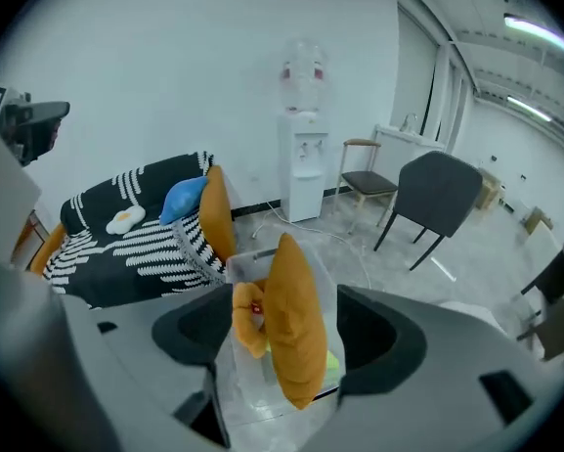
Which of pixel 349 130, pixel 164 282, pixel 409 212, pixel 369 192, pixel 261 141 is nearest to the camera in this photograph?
pixel 164 282

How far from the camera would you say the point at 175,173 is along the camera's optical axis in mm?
841

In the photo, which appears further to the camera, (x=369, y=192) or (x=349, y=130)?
(x=349, y=130)

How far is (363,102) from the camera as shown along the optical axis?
97.1 cm

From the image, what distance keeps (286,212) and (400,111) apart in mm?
1943

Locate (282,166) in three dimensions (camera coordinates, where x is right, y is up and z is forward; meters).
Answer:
(0.006, 0.444, 1.054)

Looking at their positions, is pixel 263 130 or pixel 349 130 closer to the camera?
pixel 263 130

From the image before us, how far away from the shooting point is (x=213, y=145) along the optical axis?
0.890 meters

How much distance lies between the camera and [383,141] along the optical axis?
1190 mm

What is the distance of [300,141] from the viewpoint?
2.673ft

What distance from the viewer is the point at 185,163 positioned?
2.768ft

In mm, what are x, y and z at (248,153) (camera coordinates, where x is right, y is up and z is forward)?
(-251, 542, 1013)

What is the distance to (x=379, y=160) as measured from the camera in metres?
1.322

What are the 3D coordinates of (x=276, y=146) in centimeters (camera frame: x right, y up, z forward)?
(-4.7, 61.4, 104.5)

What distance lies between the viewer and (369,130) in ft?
3.894

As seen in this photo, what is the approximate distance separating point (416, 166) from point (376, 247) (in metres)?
0.659

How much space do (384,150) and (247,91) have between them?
4.542 feet

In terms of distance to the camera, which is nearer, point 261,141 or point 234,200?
point 261,141

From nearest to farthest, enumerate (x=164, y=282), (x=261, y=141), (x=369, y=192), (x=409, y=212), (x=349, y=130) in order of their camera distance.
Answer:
(x=164, y=282), (x=409, y=212), (x=369, y=192), (x=261, y=141), (x=349, y=130)

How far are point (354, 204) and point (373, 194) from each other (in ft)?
1.932

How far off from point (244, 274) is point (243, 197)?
71.1cm

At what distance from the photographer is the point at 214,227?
0.564 metres

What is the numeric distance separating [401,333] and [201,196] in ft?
2.564
